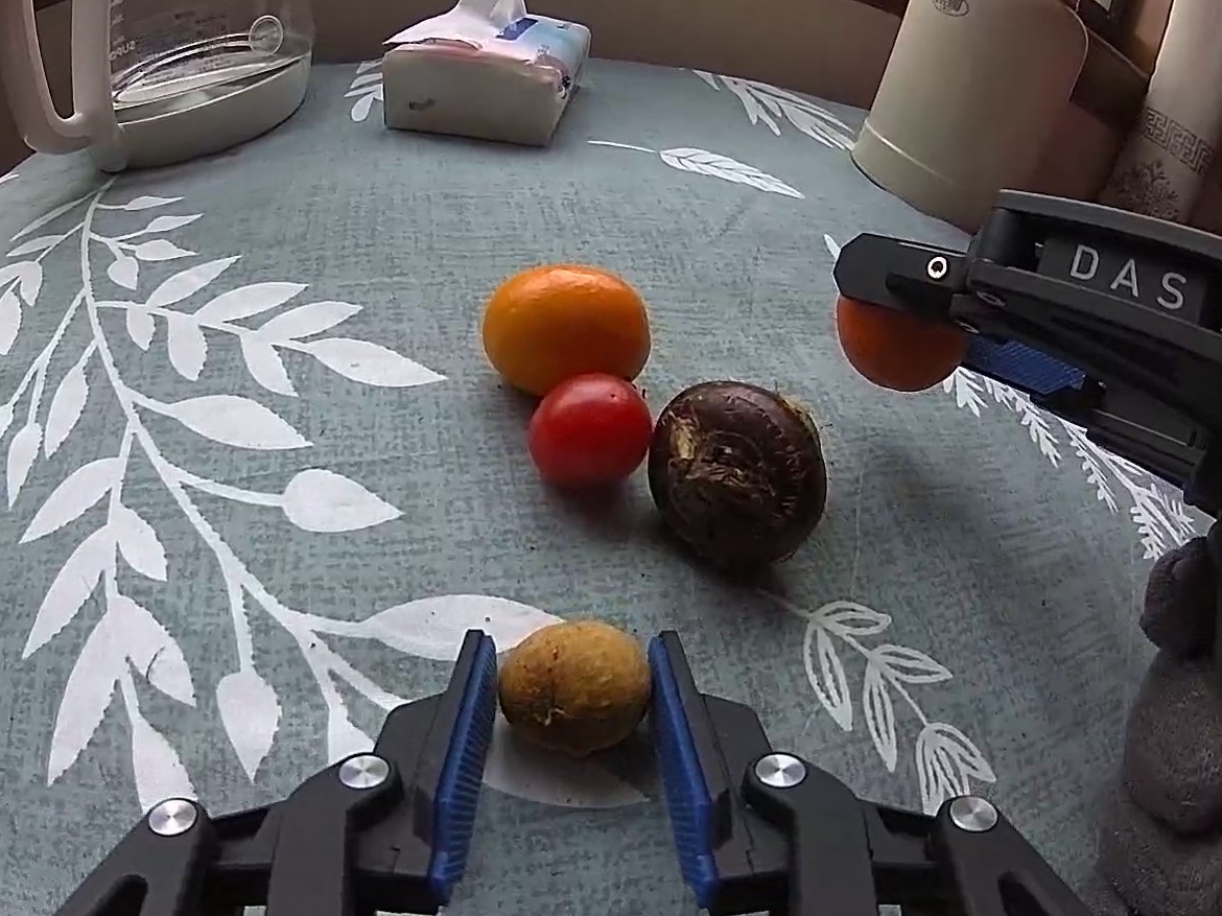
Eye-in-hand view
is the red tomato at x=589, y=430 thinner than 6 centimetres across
yes
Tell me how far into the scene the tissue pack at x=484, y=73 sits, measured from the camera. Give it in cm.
I'd estimate 26.5 centimetres.
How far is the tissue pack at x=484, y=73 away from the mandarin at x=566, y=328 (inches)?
Just about 7.9 inches.
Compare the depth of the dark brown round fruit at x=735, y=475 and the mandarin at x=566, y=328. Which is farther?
The mandarin sits farther back.
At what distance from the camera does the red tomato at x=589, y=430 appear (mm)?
Looks like 144 millimetres.
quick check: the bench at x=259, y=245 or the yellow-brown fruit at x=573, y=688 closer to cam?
It's the yellow-brown fruit.
